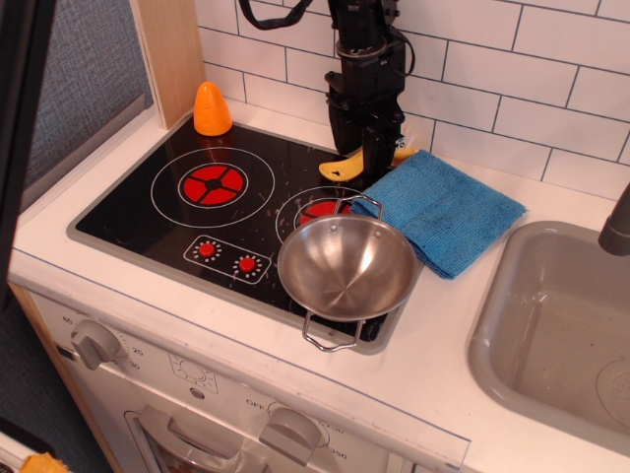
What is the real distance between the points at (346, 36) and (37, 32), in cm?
31.8
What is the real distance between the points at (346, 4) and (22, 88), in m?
0.317
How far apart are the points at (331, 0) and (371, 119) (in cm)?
10.2
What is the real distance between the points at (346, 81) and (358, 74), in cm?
2.3
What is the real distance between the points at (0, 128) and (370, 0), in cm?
33.5
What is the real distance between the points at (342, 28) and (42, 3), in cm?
31.3
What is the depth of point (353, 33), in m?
0.453
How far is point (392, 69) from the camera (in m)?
0.482
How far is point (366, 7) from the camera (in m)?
0.436
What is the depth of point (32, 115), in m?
0.179
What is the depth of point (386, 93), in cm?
49.2
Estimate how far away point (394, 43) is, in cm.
46.9
